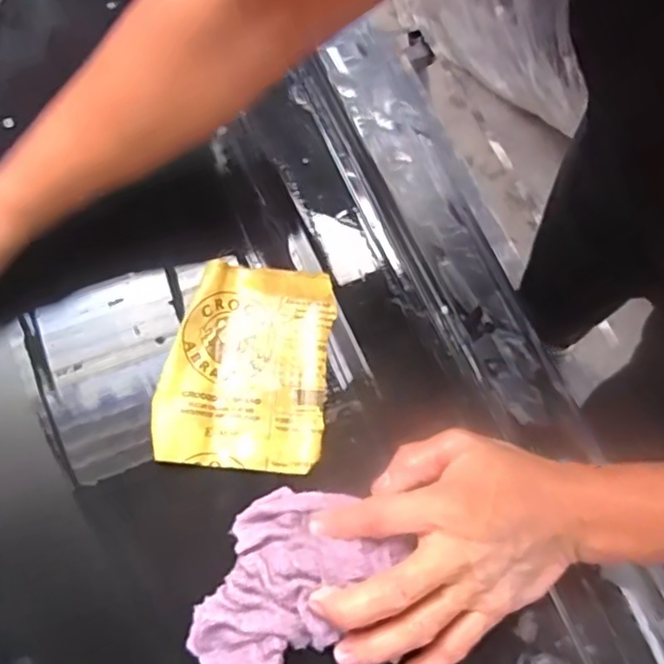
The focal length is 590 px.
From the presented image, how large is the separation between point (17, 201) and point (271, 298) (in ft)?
0.583

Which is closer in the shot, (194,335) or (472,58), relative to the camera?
(194,335)

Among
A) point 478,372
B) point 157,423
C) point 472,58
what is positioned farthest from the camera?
point 472,58

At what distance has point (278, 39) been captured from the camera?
32.9 cm

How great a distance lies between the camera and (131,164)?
373 mm

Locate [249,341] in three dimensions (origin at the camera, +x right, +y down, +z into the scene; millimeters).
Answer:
(-58, 6, 416)

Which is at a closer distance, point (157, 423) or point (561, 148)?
point (157, 423)

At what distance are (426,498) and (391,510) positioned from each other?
22 millimetres

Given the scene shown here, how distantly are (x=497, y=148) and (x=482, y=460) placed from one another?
4.412 feet

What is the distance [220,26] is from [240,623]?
0.339 metres

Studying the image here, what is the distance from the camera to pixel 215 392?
40.0 centimetres

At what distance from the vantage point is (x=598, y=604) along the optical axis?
41.0cm

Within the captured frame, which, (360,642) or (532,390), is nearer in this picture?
(360,642)

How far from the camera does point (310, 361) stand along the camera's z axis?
41.4 centimetres

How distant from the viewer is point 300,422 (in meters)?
0.399

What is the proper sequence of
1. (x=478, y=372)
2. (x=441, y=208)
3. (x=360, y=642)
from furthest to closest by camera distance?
(x=441, y=208)
(x=478, y=372)
(x=360, y=642)

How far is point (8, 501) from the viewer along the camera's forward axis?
39.1cm

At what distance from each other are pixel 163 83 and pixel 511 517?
0.325 m

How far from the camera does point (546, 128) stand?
2004 mm

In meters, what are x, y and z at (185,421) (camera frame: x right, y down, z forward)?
(-0.097, 0.058, 0.390)

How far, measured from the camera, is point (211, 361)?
0.407 m

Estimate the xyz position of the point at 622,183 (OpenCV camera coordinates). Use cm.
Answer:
(26.4, -13.6, 55.1)

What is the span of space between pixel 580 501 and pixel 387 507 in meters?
0.117
